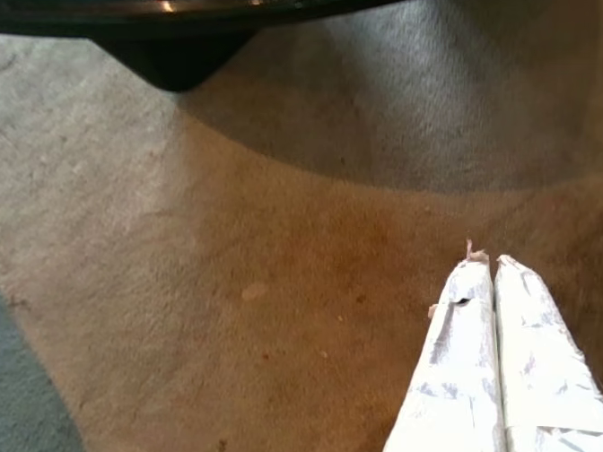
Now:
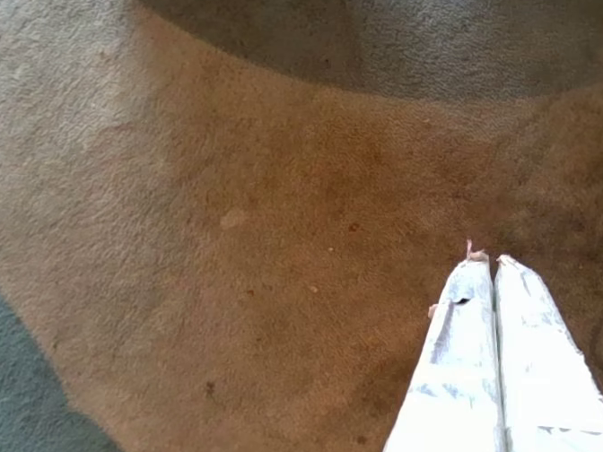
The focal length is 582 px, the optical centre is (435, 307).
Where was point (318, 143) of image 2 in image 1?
[332, 227]
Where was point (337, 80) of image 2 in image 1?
[351, 175]
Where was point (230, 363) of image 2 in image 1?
[242, 422]
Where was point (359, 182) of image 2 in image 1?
[367, 260]
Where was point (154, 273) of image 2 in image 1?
[179, 339]
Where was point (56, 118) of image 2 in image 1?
[105, 205]
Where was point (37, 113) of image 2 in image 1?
[89, 200]
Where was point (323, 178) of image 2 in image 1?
[335, 257]
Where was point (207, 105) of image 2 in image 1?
[238, 195]
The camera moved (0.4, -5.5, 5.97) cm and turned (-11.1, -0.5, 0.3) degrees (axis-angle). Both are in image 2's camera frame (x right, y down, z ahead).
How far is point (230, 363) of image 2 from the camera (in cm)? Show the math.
Same point in image 1: (242, 422)
Lens distortion: small
Corrected for the turn = (242, 422) rotated by (11.1, 0.5, -0.3) degrees = (252, 309)
Disparity in y = 309 − 363 = -54 px
Pixels from centre = 309 − 307 = 2 px
Depth = (focal length × move down − pixels from centre × move ahead) ÷ disparity = (582 × (-5.5) − 2 × 5.97) ÷ (-54) = (-3201 − 11.94) ÷ (-54) = -3212.94 ÷ (-54) = 59.5 cm
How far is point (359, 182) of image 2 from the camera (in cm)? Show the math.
Same point in image 1: (367, 260)
Lens distortion: small
Corrected for the turn = (367, 260) rotated by (11.1, 0.5, -0.3) degrees = (369, 144)
Disparity in y = 144 − 182 = -38 px
Pixels from centre = 144 − 307 = -163 px
Depth = (focal length × move down − pixels from centre × move ahead) ÷ disparity = (582 × (-5.5) − (-163) × 5.97) ÷ (-38) = (-3201 − (-973.11)) ÷ (-38) = -2227.89 ÷ (-38) = 58.6 cm
